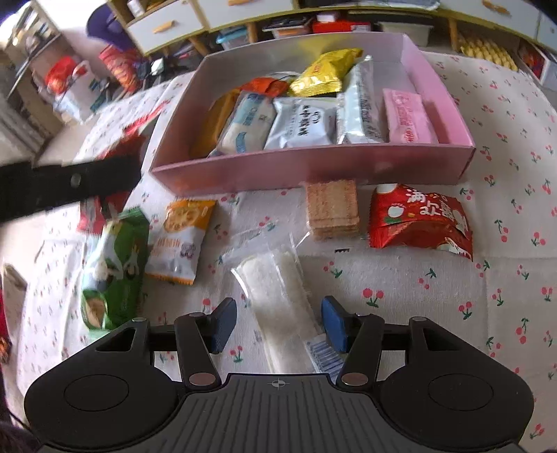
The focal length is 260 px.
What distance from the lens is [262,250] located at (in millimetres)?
188

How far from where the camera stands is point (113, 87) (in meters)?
1.178

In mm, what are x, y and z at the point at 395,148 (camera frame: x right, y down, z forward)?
(74, -58, 147)

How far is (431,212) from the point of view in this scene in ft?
0.466

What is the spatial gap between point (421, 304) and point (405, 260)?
1.24 inches

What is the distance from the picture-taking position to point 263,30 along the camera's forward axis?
79.4 cm

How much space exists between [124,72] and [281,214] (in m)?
1.499

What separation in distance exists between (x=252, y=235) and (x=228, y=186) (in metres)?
0.046

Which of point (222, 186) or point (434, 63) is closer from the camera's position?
point (222, 186)

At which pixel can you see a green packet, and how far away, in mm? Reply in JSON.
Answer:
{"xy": [111, 268], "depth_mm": 172}

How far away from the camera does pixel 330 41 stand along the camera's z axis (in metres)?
0.236

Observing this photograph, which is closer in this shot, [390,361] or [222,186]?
[390,361]

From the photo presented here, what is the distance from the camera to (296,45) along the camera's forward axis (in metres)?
0.247

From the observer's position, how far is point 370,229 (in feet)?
0.534

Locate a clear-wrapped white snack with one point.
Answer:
(279, 296)

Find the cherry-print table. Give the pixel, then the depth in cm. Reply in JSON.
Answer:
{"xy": [453, 314], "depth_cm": 13.6}

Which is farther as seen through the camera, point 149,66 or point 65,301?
point 149,66

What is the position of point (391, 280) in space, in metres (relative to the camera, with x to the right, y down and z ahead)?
(0.073, 0.026, 0.157)

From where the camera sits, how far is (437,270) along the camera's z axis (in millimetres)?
150

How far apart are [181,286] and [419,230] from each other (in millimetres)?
176

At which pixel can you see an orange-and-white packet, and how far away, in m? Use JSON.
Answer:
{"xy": [181, 240], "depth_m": 0.191}
